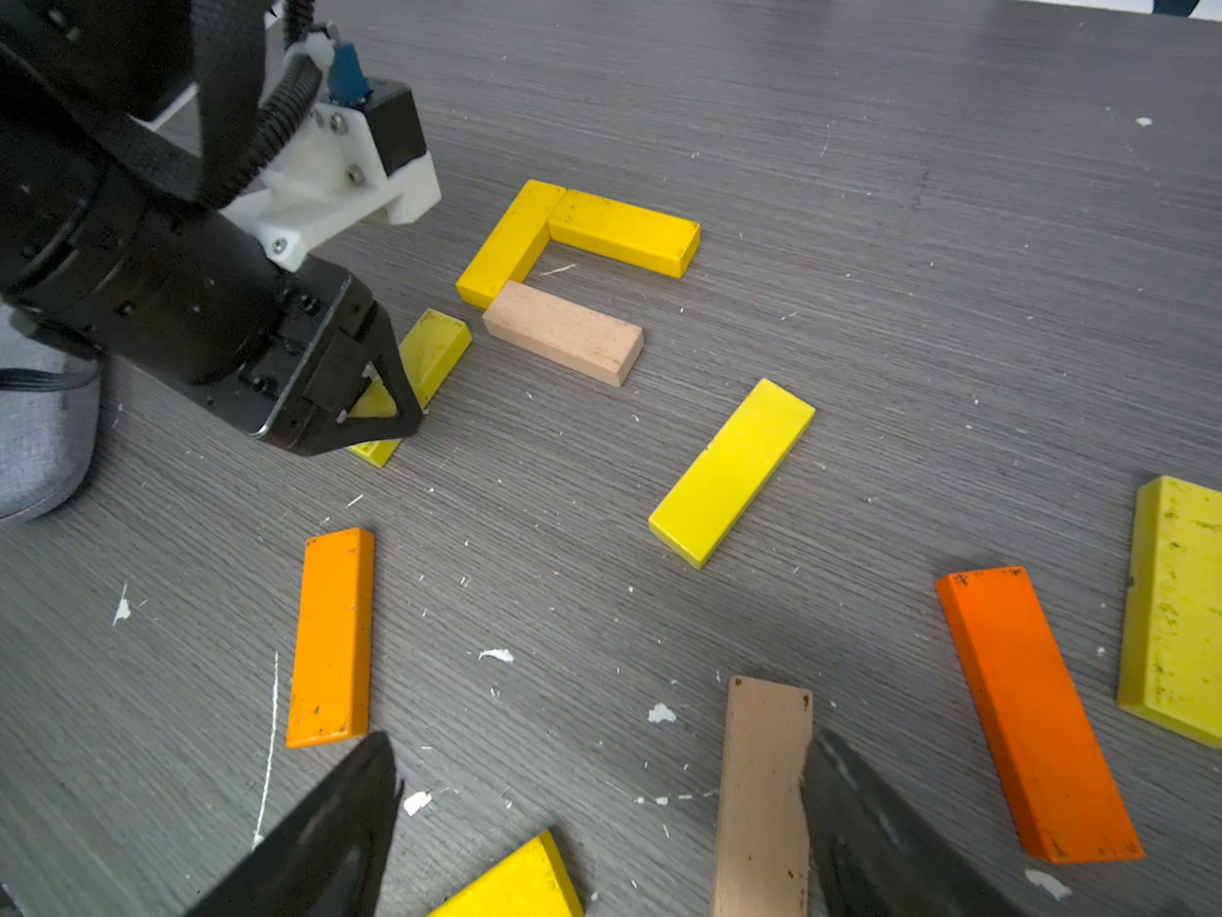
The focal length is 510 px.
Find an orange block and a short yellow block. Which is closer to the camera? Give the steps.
Orange block: at (1071, 813), depth ~ 16.7 cm
Short yellow block: at (653, 240), depth ~ 29.9 cm
Depths: 16.7 < 29.9
Closer: orange block
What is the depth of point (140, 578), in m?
0.278
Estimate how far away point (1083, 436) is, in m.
0.229
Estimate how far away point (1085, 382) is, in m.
0.239
